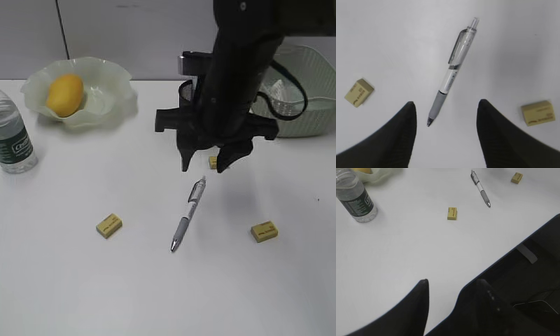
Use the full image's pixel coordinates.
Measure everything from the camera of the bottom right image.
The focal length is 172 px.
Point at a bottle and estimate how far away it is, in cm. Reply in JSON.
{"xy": [355, 199], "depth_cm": 36.2}
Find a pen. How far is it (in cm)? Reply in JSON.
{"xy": [481, 189], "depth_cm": 47.3}
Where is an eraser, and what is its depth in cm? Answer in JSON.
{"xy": [452, 214], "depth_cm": 41.7}
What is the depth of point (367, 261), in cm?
37.0
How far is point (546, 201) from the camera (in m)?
0.445
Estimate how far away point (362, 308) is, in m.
0.321
